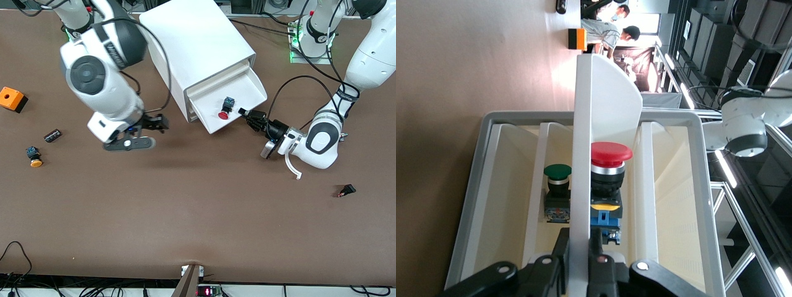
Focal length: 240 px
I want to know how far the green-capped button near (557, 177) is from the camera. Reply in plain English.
Looking through the camera, the green-capped button near (557, 177) is about 0.314 meters away.
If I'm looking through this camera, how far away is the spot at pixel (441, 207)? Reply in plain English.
The range from the camera to the spot at pixel (441, 207) is 0.247 meters.
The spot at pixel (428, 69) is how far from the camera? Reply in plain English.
As far as I can tell, the spot at pixel (428, 69) is 0.222 meters from the camera.
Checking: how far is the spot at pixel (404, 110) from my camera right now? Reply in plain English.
Relative to the camera, the spot at pixel (404, 110) sits at a depth of 0.198 meters.
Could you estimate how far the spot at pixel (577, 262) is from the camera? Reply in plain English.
Seen from the camera, the spot at pixel (577, 262) lies at a depth of 0.139 meters.
